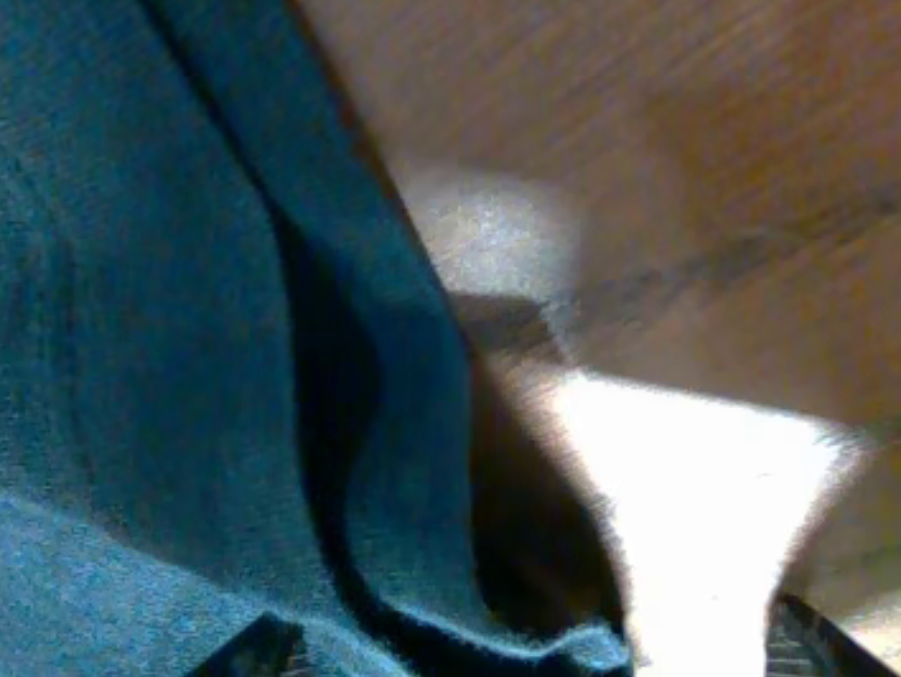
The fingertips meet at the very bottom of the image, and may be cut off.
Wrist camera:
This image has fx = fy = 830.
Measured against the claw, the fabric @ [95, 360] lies left.
